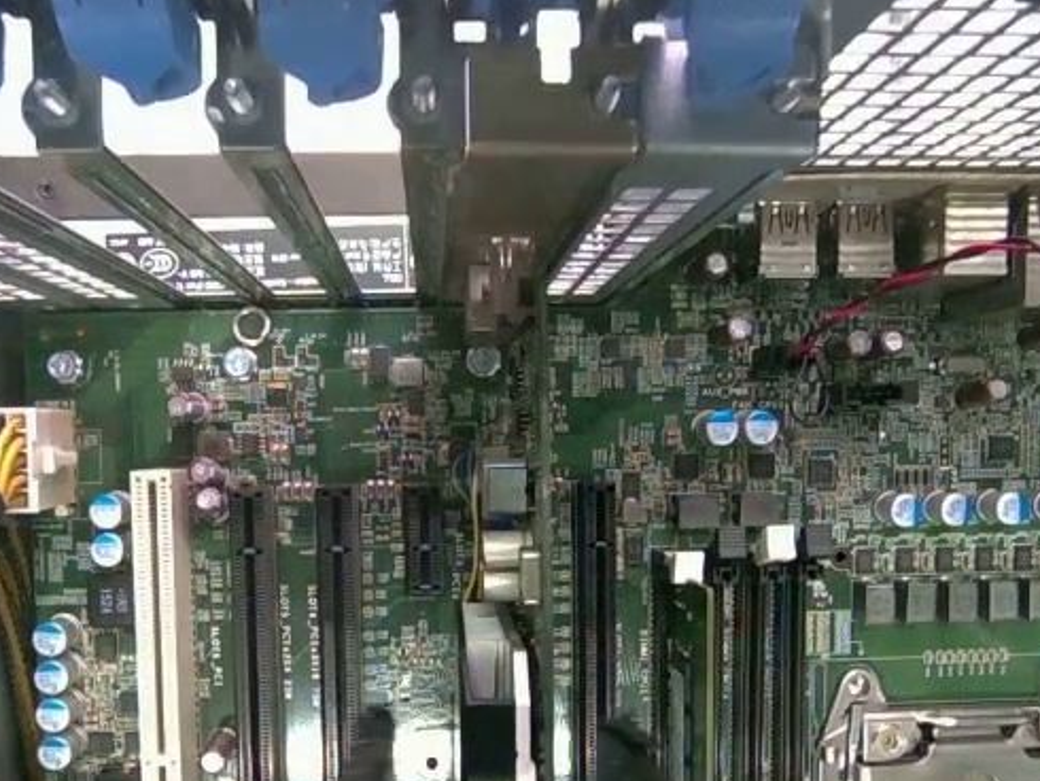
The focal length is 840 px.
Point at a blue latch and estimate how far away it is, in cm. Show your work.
Location: (323, 24)
Edges: (260, 32), (383, 32)
Size in pixels = 383 - 260 = 123 px
Actual size ≈ 1.2 cm
Distance from the camera = focal length · actual size / size in pixels = 840 · 1.2 / 123 = 8.2 cm
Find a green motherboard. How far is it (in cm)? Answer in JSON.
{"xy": [357, 448], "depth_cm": 20.3}
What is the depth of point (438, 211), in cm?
12.0
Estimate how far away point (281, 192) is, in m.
0.113
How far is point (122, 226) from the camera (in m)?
0.128
